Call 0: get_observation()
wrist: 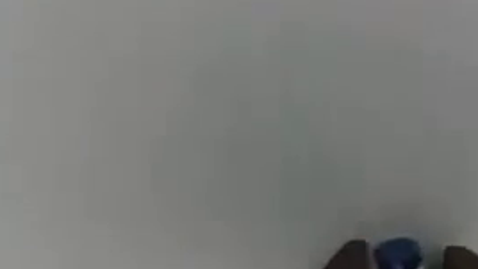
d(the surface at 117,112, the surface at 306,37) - 34 mm
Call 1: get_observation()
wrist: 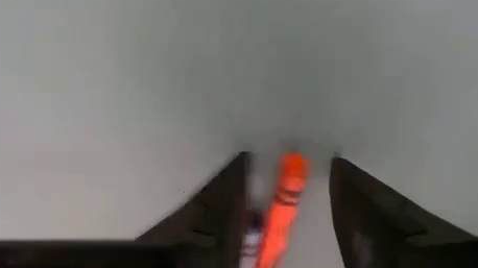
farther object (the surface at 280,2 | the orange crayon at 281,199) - The orange crayon at 281,199
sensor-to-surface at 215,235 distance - 64 mm
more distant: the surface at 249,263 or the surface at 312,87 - The surface at 249,263
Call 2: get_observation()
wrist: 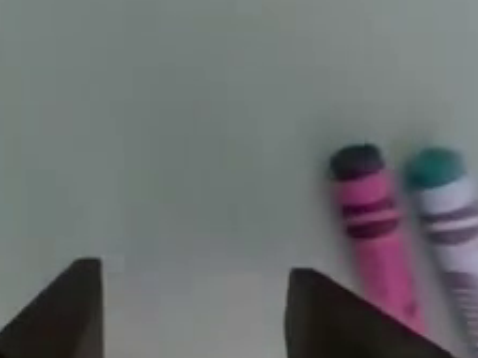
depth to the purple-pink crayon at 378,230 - 131 mm
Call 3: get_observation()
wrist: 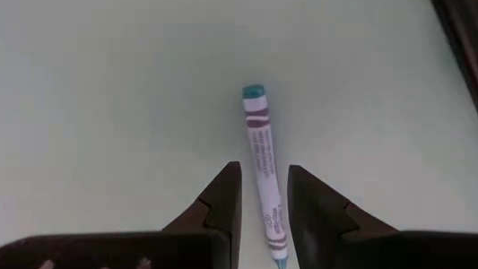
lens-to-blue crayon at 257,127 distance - 118 mm
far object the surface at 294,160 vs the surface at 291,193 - The surface at 294,160
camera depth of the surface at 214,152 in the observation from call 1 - 116 mm
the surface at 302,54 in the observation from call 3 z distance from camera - 114 mm
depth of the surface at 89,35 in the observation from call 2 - 109 mm
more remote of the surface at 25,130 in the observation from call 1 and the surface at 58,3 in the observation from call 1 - The surface at 25,130 in the observation from call 1
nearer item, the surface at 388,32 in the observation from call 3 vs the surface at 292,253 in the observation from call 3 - The surface at 388,32 in the observation from call 3
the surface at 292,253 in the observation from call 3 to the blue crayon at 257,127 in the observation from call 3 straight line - 73 mm
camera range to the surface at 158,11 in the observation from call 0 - 98 mm
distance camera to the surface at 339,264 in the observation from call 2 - 134 mm
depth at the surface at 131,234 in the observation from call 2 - 122 mm
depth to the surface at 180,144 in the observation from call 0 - 104 mm
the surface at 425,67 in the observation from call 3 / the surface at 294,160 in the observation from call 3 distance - 69 mm
